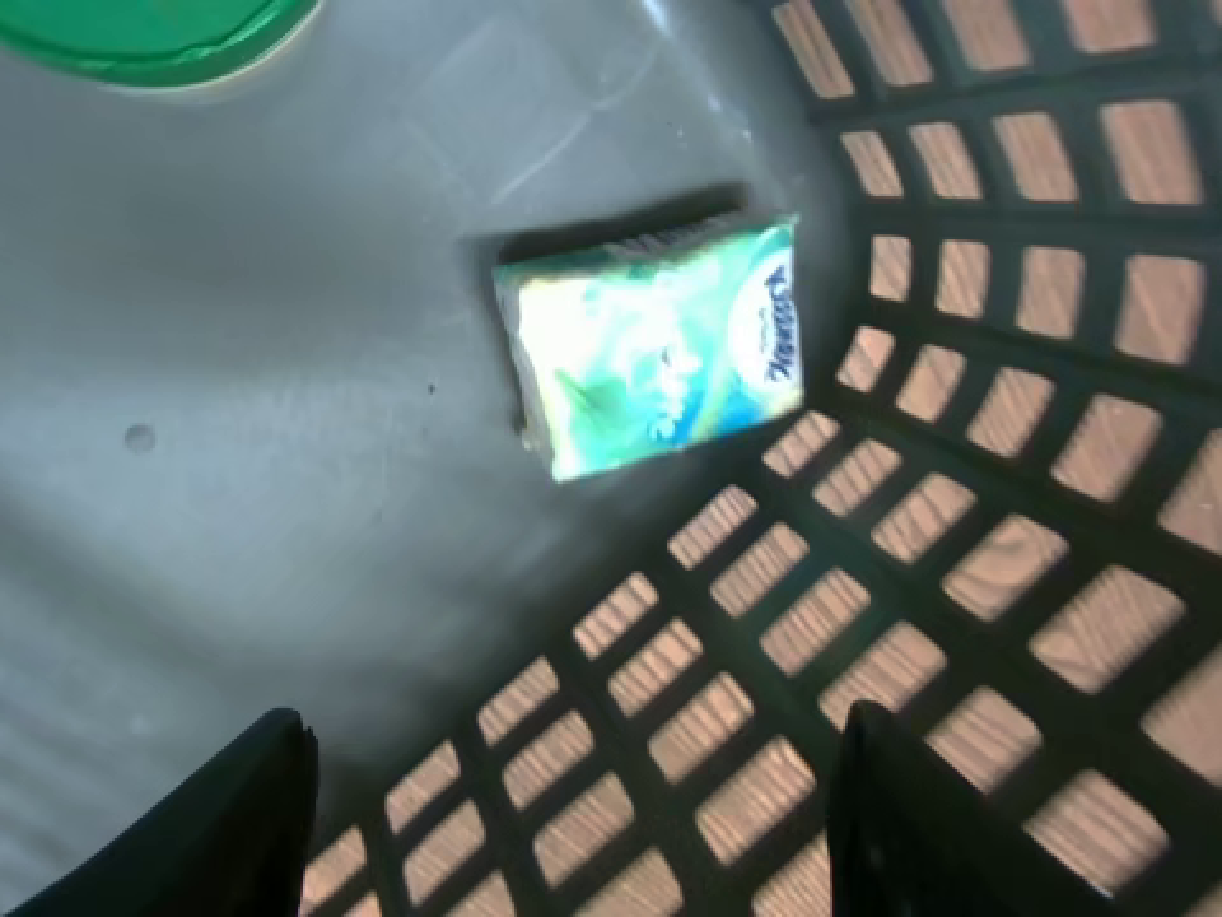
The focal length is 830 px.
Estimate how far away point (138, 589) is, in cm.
21.4
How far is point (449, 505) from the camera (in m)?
0.23
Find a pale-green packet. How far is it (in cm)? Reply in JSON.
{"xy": [655, 317], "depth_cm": 19.6}
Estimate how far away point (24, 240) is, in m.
0.18
